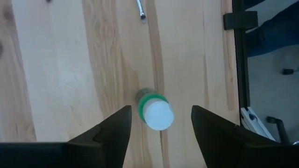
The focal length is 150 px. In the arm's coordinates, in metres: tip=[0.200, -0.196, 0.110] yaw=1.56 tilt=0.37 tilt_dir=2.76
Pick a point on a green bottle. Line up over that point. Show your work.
Green bottle: at (155, 111)
Where the gripper would land: (157, 106)
Offset right in the picture ≈ -0.003 m
Offset up in the picture ≈ -0.004 m
Picture right, in the arm's axes = (cos(yaw), sin(yaw)) = (cos(1.56), sin(1.56)) = (0.011, 1.000)
Picture up, in the arm's axes = (-sin(yaw), cos(yaw)) = (-1.000, 0.011)
Move = offset right × picture right + offset up × picture up = -0.003 × (0.011, 1.000) + (-0.004) × (-1.000, 0.011) = (0.004, -0.003) m
Target = tip + move = (0.200, -0.196) + (0.004, -0.003) = (0.204, -0.199) m
Length of the move = √(0.004² + (-0.003)²) = 0.005 m
Lined up already (within 0.02 m)? 0.005 < 0.02, so yes
